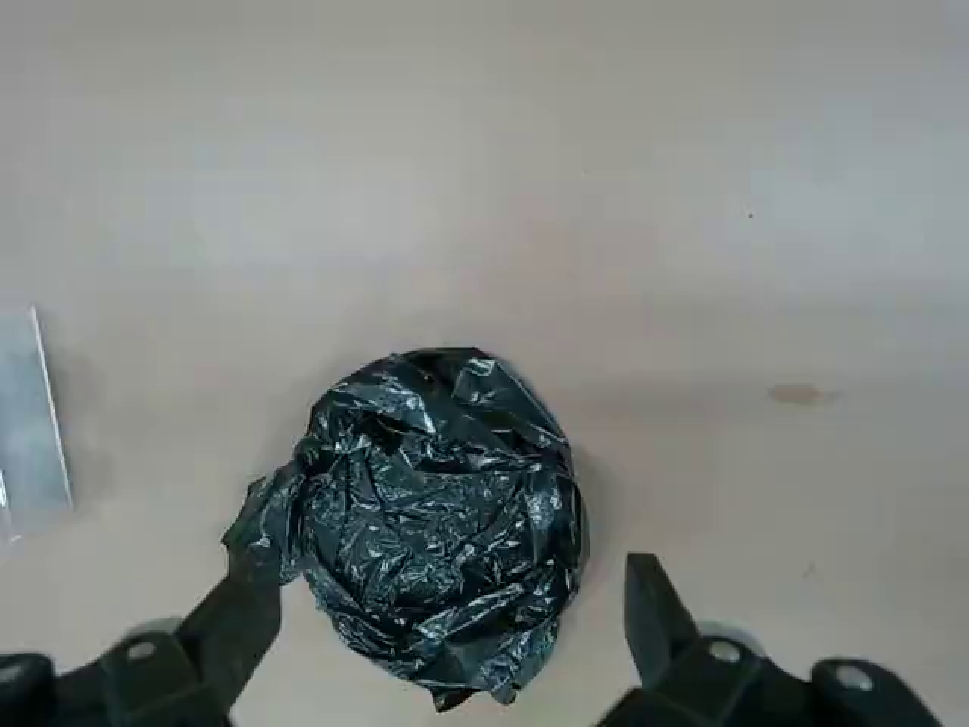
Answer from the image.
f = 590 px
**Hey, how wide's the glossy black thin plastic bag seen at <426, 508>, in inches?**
12.9in.

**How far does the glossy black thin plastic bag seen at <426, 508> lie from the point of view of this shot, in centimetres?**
63.6cm.

